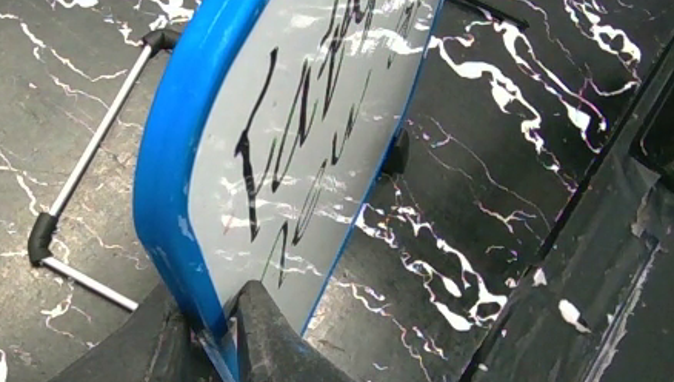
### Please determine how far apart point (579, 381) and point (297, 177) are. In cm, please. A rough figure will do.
36 cm

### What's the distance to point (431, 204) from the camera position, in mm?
433 mm

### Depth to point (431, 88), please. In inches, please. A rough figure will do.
18 in

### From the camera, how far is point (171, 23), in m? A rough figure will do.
0.39 m

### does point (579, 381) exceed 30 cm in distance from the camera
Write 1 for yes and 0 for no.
1

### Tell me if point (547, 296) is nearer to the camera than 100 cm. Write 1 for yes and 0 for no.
1

